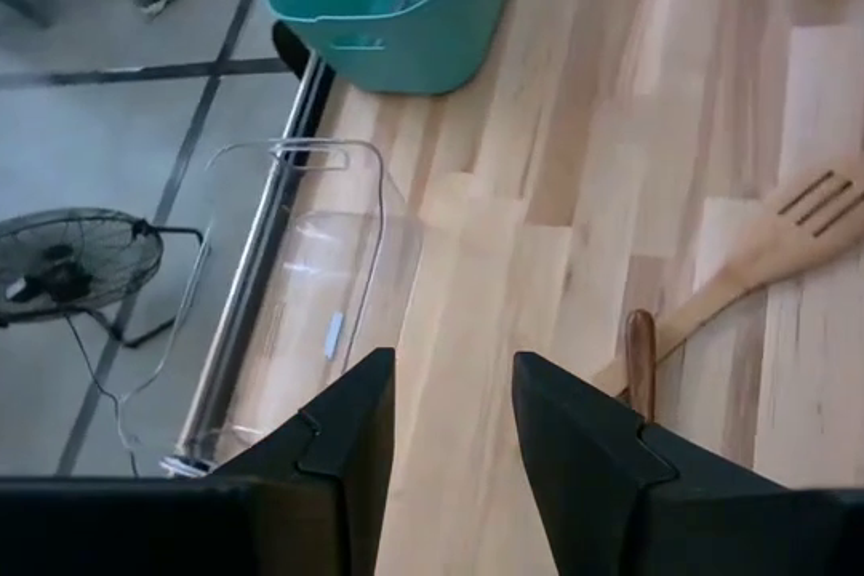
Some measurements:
[request] With sorted(objs, key=lambda o: -o.x), would the wooden slotted spatula at (832,205) appear after or before a detection at the image's centre column?
A. before B. after
[reply] A
[request] Reading the photo row by row from the top, which of the wooden slotted spatula at (832,205) or the utensil at (640,341) would you reach first?
A. the wooden slotted spatula B. the utensil
[reply] A
[request] Picture this frame reflected across its vertical center line. On which side of the utensil at (640,341), right or left, does the wooden slotted spatula at (832,205) land?
A. left B. right
[reply] A
[request] Pushing a blind up over this picture from the bottom, which disappears first: the utensil at (640,341) or the wooden slotted spatula at (832,205)?
A. the utensil B. the wooden slotted spatula
[reply] A
[request] Between the utensil at (640,341) and the image centre, which has the larger pixel x-coordinate, the centre or the object?
A. the centre B. the object
[reply] B
